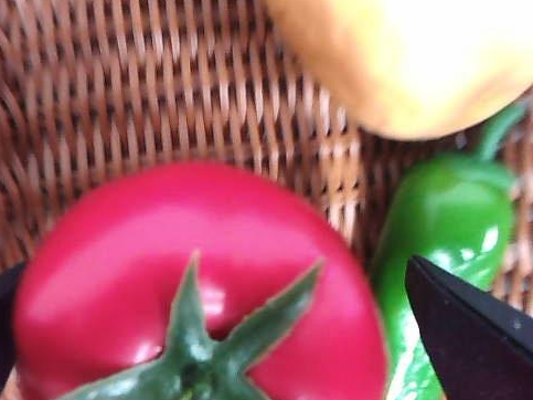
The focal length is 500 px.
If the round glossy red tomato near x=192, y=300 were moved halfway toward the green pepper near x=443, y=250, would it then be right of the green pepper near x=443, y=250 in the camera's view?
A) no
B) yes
A) no
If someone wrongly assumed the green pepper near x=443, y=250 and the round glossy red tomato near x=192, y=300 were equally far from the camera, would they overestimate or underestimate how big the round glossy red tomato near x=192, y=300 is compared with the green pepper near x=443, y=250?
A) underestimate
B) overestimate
B) overestimate
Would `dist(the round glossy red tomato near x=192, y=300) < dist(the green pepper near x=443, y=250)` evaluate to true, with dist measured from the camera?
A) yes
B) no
A) yes
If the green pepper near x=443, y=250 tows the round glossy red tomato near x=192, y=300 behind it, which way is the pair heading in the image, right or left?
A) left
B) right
B) right
